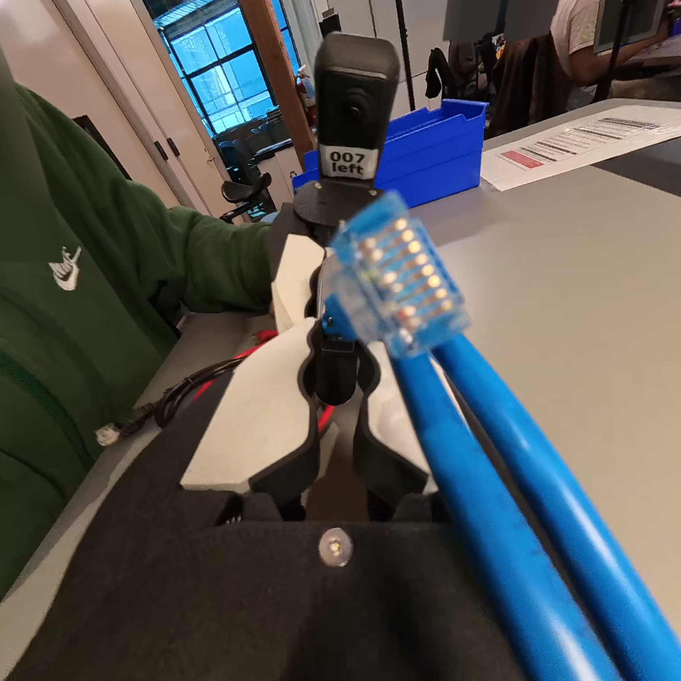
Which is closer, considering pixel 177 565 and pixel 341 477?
pixel 177 565

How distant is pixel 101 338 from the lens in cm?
28.9

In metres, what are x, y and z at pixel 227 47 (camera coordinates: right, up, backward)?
(-1.635, 4.267, -4.378)

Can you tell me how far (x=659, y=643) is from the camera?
3.9 centimetres

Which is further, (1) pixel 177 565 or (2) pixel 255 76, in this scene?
(2) pixel 255 76

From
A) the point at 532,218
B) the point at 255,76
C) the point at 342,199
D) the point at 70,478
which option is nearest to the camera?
the point at 342,199

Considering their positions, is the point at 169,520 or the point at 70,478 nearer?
the point at 169,520

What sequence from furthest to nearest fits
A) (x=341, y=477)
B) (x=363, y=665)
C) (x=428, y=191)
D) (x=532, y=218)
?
1. (x=428, y=191)
2. (x=532, y=218)
3. (x=341, y=477)
4. (x=363, y=665)

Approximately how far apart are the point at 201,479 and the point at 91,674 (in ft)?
0.096

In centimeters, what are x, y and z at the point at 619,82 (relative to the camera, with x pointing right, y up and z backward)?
(150.5, 138.8, -160.2)

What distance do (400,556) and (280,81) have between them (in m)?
3.118

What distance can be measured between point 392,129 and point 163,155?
3036 millimetres

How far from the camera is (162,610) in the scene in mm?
43

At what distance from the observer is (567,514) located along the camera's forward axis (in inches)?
1.81

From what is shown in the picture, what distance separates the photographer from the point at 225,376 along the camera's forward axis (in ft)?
0.307

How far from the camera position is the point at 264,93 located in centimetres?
473.1

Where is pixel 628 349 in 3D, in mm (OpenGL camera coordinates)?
(184, -6, -189)

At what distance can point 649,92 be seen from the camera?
5.155 ft

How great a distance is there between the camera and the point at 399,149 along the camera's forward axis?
0.416 metres

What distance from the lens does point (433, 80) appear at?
139.38 inches

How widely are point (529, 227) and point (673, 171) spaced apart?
0.532 ft

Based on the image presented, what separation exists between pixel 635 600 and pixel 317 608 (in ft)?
0.141

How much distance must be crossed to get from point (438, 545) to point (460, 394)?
2.8 cm
